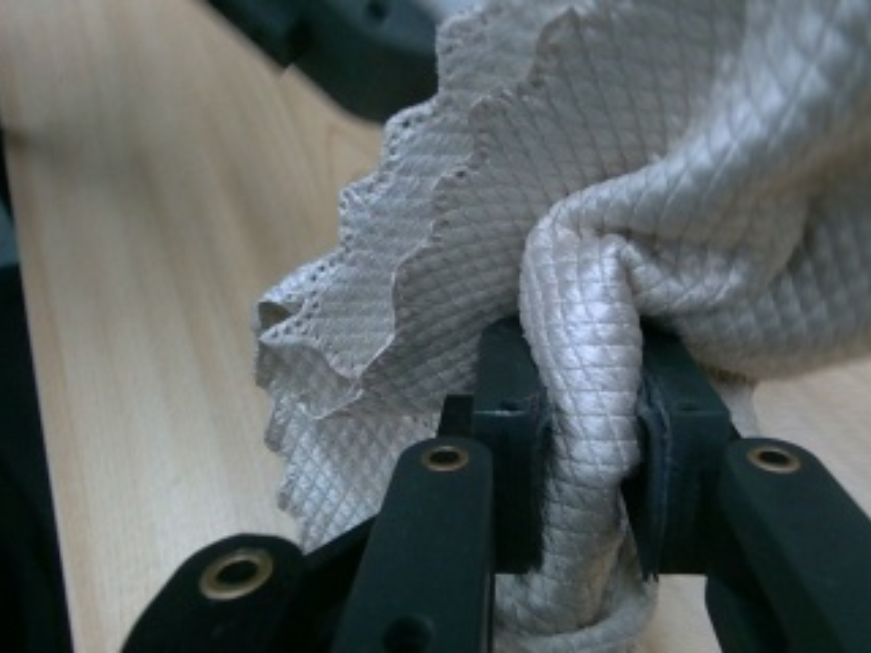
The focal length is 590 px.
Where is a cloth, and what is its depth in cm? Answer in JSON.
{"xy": [741, 170], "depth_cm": 6.6}
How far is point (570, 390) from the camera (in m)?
0.078
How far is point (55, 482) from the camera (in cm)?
17.6
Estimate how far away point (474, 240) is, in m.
0.084
